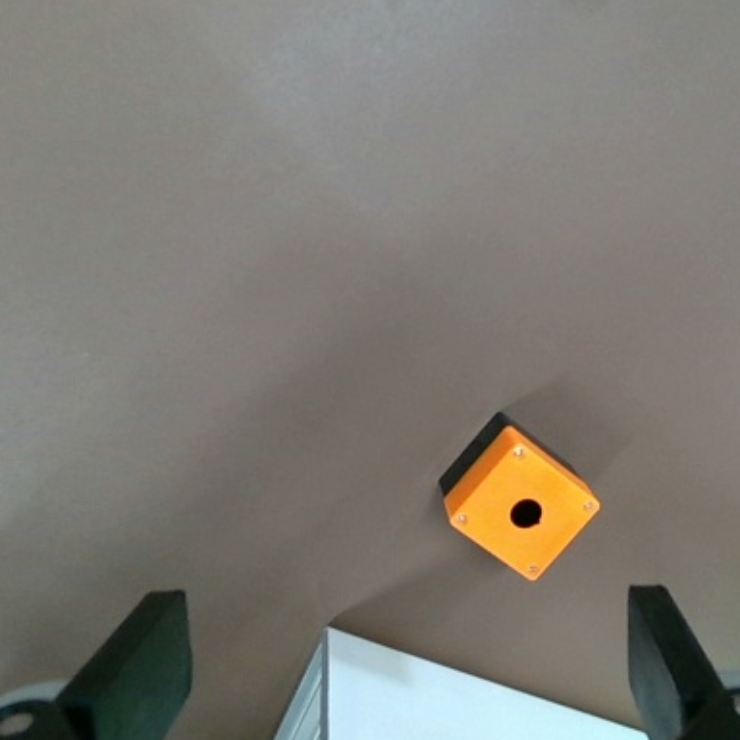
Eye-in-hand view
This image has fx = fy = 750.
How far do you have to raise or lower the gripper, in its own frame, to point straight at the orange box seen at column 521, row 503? 3.8 in down
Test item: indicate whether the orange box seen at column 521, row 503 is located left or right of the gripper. right
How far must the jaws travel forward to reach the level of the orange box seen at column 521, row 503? around 13.0 in
